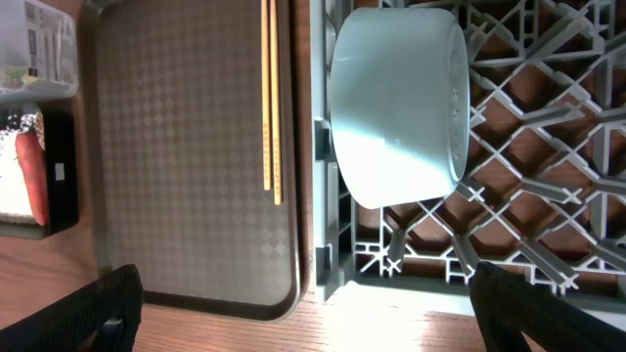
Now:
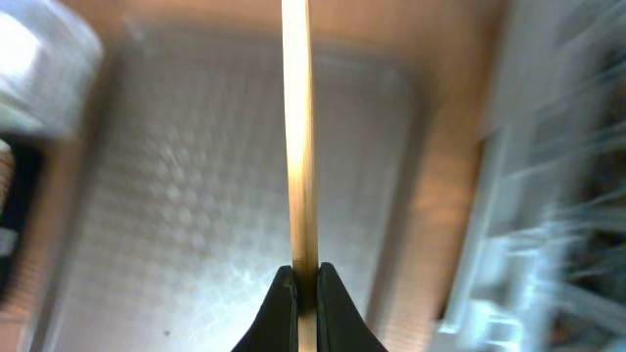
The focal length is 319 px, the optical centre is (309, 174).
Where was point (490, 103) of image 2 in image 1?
out of view
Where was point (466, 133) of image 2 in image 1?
out of view
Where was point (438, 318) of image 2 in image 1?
hidden
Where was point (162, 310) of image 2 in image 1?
[165, 187]
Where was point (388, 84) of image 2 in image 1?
out of view
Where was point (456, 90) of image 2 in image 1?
out of view
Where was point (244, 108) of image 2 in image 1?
[174, 31]
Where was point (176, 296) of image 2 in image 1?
[170, 175]
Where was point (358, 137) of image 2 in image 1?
[250, 20]
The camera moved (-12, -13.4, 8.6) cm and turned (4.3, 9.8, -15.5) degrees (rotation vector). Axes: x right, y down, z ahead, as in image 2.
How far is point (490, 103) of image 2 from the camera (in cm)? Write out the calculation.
In image 1: out of view, so can't triangulate
Depth ≈ 25.1 cm
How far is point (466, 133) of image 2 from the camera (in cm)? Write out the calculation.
In image 1: out of view, so can't triangulate
Depth ≈ 25.2 cm
